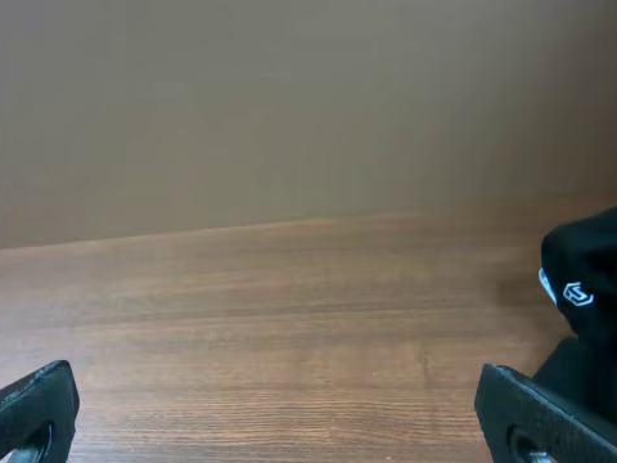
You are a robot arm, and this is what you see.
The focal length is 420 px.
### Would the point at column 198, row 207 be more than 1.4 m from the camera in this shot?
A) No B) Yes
A

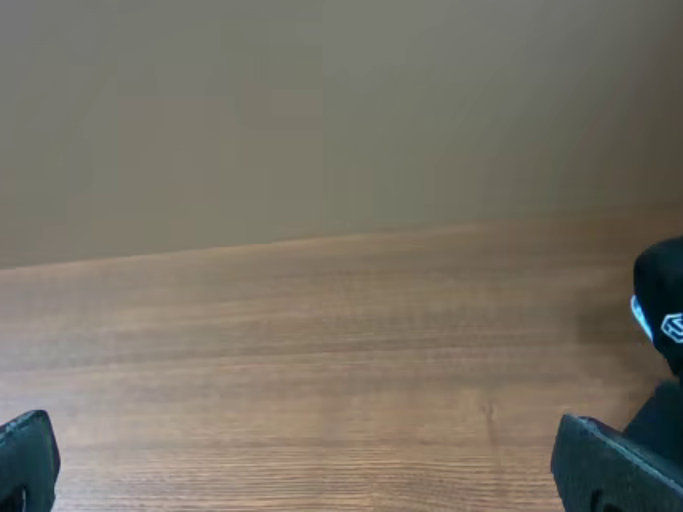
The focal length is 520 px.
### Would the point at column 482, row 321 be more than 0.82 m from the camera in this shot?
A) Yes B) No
B

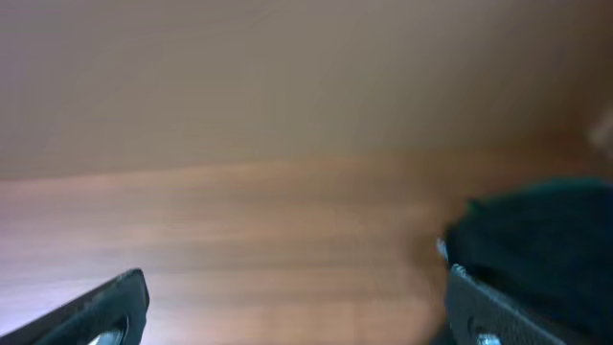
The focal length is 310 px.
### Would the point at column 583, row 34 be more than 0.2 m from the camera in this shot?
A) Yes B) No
A

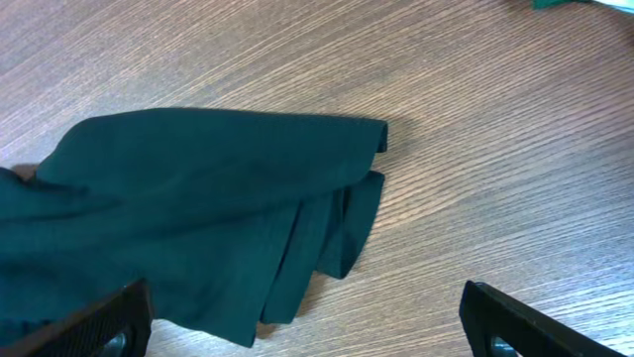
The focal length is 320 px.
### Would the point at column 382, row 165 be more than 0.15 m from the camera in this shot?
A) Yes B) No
A

